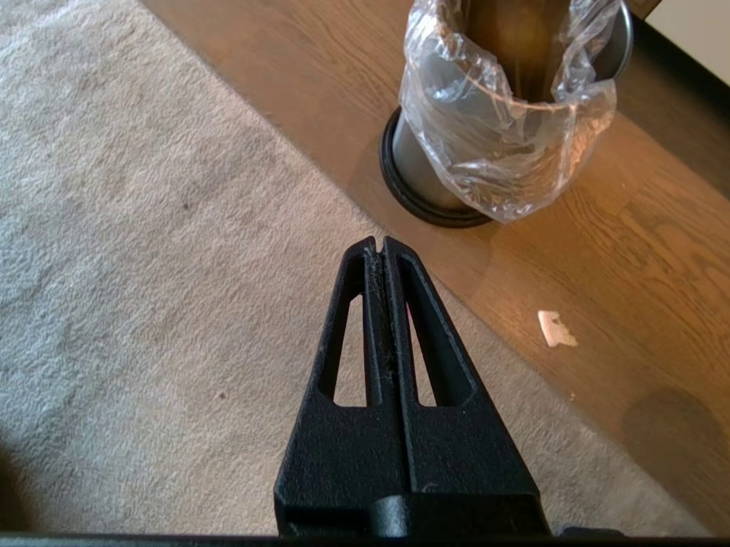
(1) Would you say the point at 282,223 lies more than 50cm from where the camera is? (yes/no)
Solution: Yes.
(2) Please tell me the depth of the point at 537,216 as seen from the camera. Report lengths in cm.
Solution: Approx. 79cm.
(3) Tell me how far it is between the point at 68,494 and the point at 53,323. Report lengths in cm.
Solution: Approx. 23cm.
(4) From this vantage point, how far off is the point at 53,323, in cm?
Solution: Approx. 68cm.
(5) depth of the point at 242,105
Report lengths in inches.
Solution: Approx. 31in.
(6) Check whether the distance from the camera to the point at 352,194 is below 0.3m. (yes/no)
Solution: No.
